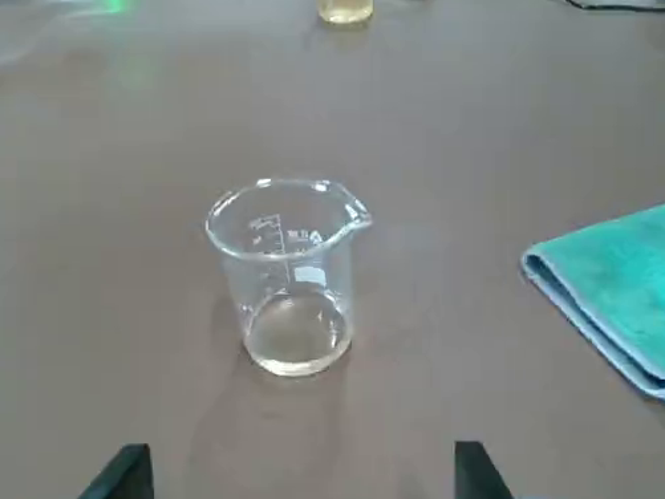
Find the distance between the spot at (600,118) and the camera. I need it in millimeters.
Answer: 412
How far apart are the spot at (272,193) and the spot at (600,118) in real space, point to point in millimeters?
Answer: 314
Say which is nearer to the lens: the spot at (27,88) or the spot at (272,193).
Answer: spot at (272,193)
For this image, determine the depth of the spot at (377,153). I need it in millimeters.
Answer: 387
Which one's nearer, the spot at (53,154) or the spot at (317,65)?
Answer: spot at (53,154)
